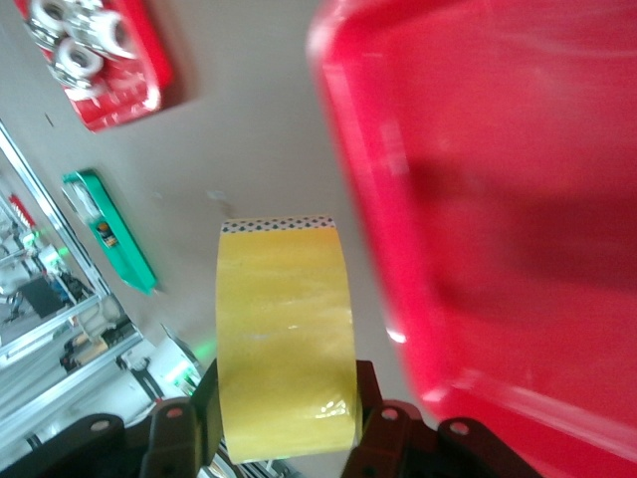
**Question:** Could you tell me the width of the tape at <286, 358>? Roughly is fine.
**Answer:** approx. 2 inches

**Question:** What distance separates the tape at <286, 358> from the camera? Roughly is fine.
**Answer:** approx. 6 inches

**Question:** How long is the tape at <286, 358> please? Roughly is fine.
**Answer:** approx. 4 inches

